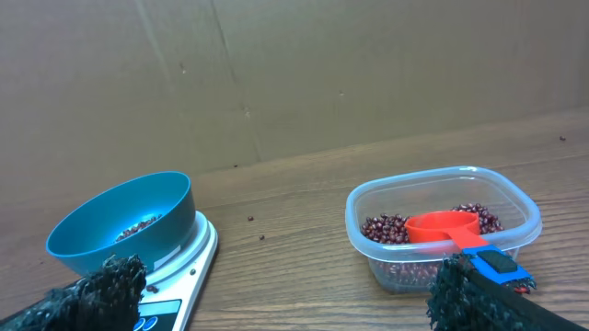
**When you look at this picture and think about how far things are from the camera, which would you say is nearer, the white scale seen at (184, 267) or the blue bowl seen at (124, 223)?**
the white scale

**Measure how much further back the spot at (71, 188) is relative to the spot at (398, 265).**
48.7 cm

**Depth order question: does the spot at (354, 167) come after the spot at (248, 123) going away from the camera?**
no

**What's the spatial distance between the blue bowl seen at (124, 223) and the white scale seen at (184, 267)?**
13.9 cm

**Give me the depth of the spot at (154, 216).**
44.3 cm

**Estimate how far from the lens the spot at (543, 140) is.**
46.8 cm

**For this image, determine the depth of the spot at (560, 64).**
51.0 cm

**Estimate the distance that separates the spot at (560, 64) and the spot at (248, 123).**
56.7 cm

